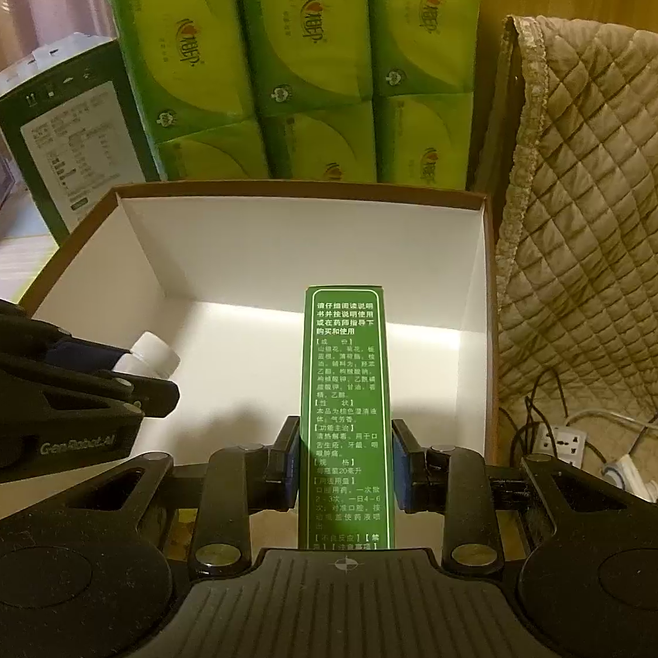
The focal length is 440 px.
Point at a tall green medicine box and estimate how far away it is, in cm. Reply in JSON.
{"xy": [347, 405], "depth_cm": 13.2}
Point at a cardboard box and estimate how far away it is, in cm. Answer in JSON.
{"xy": [288, 248], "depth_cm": 27.4}
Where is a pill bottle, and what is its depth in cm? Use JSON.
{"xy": [151, 356], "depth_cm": 19.6}
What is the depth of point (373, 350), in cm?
14.2
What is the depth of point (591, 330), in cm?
48.1
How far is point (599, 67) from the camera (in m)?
0.279
